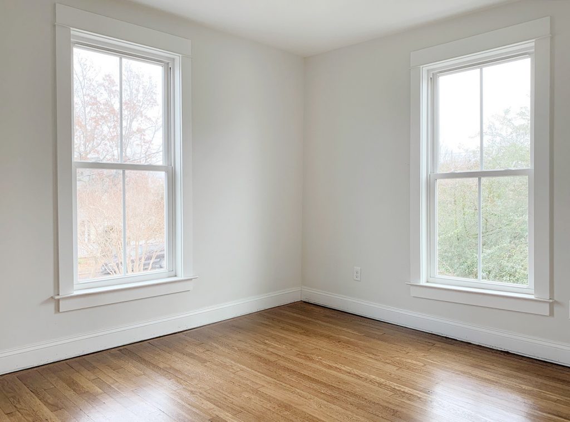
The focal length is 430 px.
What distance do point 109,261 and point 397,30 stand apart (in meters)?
3.01

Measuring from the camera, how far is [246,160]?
4.04 metres

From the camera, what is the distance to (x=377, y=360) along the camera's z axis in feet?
9.66

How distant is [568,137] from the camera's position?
287cm

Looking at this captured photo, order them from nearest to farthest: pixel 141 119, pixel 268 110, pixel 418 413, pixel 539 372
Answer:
pixel 418 413 → pixel 539 372 → pixel 141 119 → pixel 268 110

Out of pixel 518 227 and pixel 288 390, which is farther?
pixel 518 227

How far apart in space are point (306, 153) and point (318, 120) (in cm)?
37

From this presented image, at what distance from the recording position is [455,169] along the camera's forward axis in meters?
3.50

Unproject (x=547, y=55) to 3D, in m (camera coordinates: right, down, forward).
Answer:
(1.78, -1.06, 2.93)

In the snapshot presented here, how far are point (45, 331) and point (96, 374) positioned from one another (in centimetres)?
48

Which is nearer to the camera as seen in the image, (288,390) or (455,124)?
(288,390)

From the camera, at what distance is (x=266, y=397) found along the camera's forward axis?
2.41 m

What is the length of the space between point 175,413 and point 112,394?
0.45m

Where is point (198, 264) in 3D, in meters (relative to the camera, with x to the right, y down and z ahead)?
(-0.74, 0.46, 3.69)

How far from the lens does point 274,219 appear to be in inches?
170

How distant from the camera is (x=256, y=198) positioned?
13.7 ft

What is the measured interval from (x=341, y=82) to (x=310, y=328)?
233cm

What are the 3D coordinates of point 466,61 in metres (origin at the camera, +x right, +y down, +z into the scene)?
(1.42, -1.17, 3.38)

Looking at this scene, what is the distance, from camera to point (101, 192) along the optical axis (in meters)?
3.16

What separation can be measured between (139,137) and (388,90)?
7.08 ft

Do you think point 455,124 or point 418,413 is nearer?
point 418,413

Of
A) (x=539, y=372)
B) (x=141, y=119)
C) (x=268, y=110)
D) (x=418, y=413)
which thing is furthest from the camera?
(x=268, y=110)

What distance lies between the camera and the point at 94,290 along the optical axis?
3078 mm
